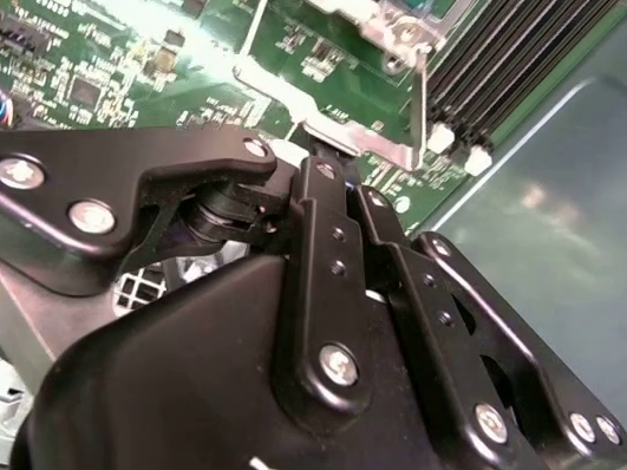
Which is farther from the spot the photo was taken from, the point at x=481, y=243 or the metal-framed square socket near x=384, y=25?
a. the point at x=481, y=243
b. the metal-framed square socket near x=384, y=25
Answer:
a. the point at x=481, y=243
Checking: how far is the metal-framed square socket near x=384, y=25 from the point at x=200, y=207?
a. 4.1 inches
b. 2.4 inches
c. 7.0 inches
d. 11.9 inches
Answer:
a. 4.1 inches
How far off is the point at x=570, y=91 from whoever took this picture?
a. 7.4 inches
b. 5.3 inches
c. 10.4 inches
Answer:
a. 7.4 inches
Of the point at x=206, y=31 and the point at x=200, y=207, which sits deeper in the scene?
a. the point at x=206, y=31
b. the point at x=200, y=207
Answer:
a. the point at x=206, y=31
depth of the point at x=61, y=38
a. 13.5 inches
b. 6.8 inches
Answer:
b. 6.8 inches
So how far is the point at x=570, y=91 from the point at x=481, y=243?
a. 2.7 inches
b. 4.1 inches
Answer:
a. 2.7 inches
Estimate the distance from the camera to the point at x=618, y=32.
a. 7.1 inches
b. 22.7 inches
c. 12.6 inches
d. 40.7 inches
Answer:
a. 7.1 inches
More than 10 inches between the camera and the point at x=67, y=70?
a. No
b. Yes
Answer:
a. No
